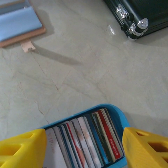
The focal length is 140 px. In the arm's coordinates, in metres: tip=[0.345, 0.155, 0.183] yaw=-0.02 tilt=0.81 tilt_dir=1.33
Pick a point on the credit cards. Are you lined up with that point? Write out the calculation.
Credit cards: pixel (84, 140)
Spot straight below the gripper: (64, 133)
Error right in the image ≈ 0.033 m
Error up in the image ≈ -0.011 m
Image right, in the arm's axes = (cos(yaw), sin(yaw)) = (cos(-0.02), sin(-0.02)) = (1.000, -0.020)
Image up, in the arm's axes = (-sin(yaw), cos(yaw)) = (0.020, 1.000)
Move = error right · image right + error up · image up = 0.033 · (1.000, -0.020) + (-0.011) · (0.020, 1.000) = (0.033, -0.012) m
Target = tip + move = (0.345, 0.155) + (0.033, -0.012) = (0.378, 0.143) m
Length of the move = √(0.033² + (-0.012)²) = 0.035 m
Lined up (within 0.02 m)? 0.035 ≥ 0.02, so no
